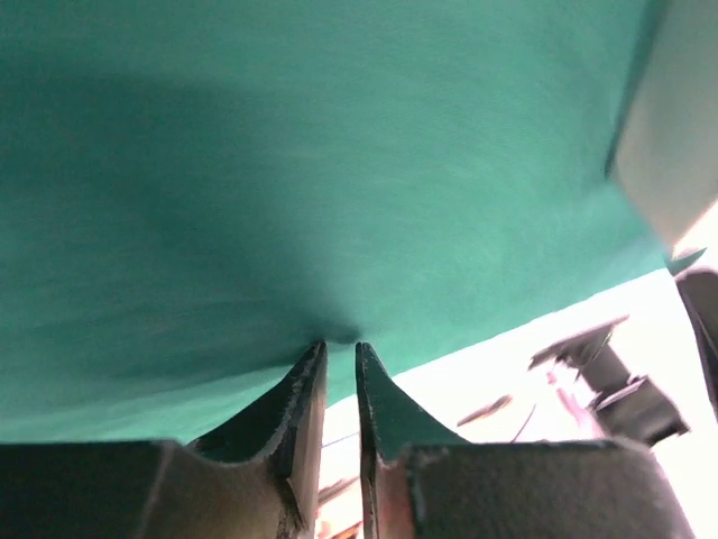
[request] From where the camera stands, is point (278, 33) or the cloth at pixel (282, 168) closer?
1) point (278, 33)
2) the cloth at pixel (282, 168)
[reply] 1)
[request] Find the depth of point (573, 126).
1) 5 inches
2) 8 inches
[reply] 1)
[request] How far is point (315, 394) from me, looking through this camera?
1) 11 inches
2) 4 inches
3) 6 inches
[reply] 2)
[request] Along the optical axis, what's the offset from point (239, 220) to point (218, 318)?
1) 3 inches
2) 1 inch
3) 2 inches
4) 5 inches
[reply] 2)
